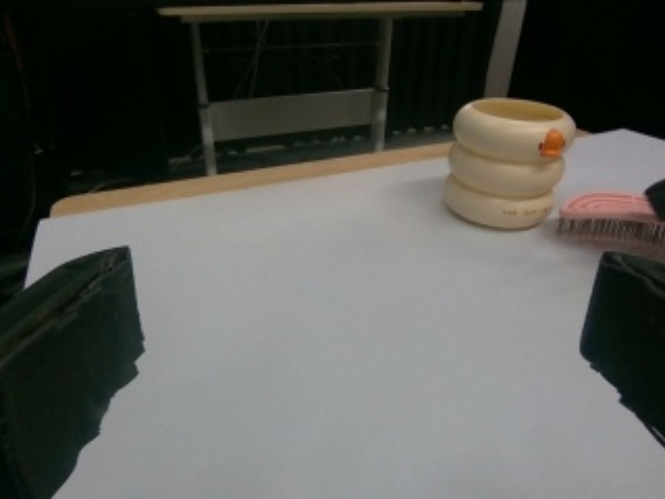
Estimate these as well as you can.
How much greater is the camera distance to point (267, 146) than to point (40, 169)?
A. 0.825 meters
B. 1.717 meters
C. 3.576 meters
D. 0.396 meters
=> A
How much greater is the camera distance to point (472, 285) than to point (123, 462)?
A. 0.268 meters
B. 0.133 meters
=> B
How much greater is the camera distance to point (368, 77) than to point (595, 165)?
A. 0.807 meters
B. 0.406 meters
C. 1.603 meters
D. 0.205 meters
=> C
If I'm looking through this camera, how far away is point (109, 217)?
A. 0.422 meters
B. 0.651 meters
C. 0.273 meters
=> A
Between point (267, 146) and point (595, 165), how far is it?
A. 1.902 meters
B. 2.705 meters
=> A
